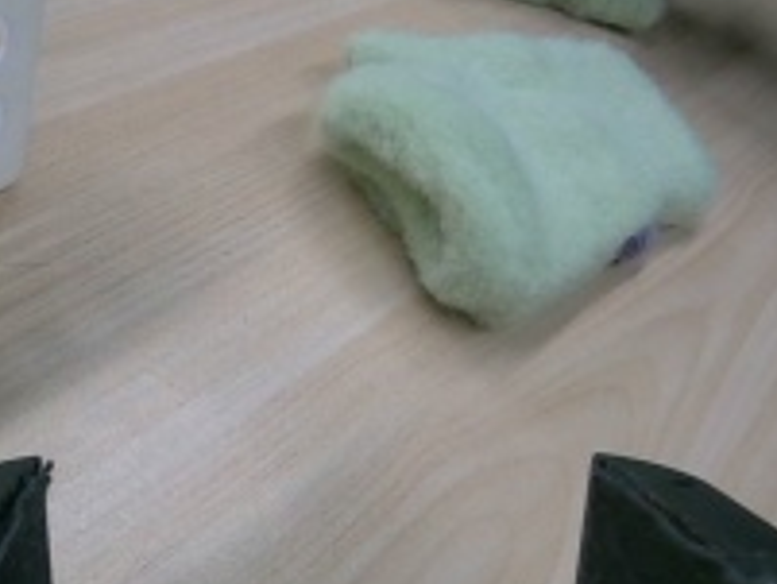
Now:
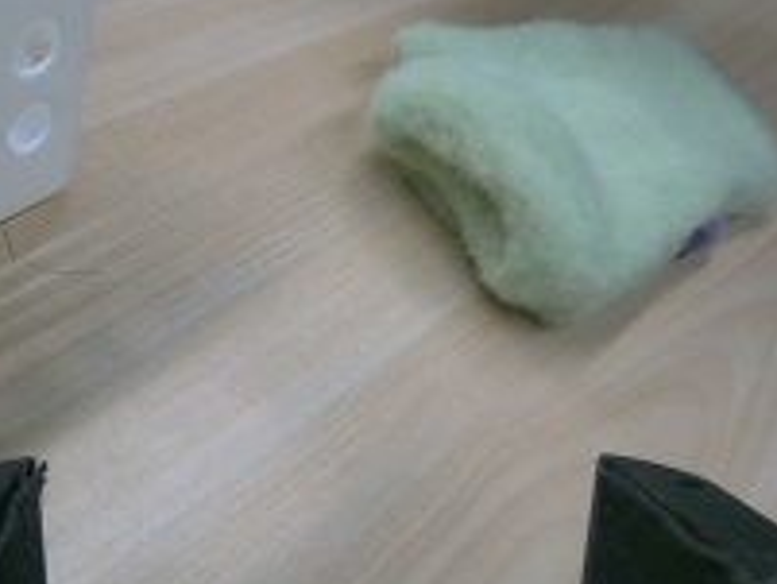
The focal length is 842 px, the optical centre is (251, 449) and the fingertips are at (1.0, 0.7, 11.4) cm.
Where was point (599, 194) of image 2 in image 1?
[534, 203]
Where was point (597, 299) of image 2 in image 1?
[529, 304]
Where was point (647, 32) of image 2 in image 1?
[589, 48]
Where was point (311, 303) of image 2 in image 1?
[254, 300]
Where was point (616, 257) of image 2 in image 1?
[548, 263]
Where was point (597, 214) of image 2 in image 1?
[531, 222]
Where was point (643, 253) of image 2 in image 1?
[575, 260]
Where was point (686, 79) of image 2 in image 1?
[624, 94]
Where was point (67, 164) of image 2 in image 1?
[17, 158]
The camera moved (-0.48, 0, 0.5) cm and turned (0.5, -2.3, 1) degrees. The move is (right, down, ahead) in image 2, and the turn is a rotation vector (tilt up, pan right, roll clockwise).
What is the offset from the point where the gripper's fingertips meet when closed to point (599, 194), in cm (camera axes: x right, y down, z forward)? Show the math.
Match in image 1: (534, 203)
Lens distortion: small
Corrected for the turn = (534, 203) rotated by (-0.5, 2.3, -1) degrees = (567, 202)
Parallax in x = 567 − 599 = -32 px
Pixels from centre = 567 − 251 = 316 px
Depth = (focal length × move right − pixels from centre × move ahead) / parallax = (842 × (-0.48) − 316 × 0.5) / (-32) = (-404.16 − 158) / (-32) = -562.16 / (-32) = 17.6 cm
Right of the camera = (x − centre x) × depth / focal length = (599 − 251) × 17.6 / 842 = 7.3 cm
Down from the camera = (y − centre y) × depth / focal length = (194 − 449) × 17.6 / 842 = -5.3 cm
From the fingertips = (right, down, depth) − fingertips = (7.3, -5.3, 17.6) − (1.0, 0.7, 11.4) = (6.3, -6.0, 6.2) cm
Is that point where the fingertips would close? no
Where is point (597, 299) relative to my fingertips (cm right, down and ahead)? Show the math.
Match in image 1: (529, 304)
Lens distortion: small
Corrected for the turn = (529, 304) rotated by (-0.5, 2.3, -1) degrees = (564, 304)
Parallax in x = 564 − 597 = -33 px
Pixels from centre = 564 − 251 = 313 px
Depth = (focal length × move right − pixels from centre × move ahead) / parallax = (842 × (-0.48) − 313 × 0.5) / (-33) = (-404.16 − 156.5) / (-33) = -560.66 / (-33) = 17.0 cm
Right of the camera = (x − centre x) × depth / focal length = (597 − 251) × 17.0 / 842 = 7.0 cm
Down from the camera = (y − centre y) × depth / focal length = (299 − 449) × 17.0 / 842 = -3.0 cm
From the fingertips = (right, down, depth) − fingertips = (7.0, -3.0, 17.0) − (1.0, 0.7, 11.4) = (6.0, -3.7, 5.6) cm
Is that point where the fingertips would close? no
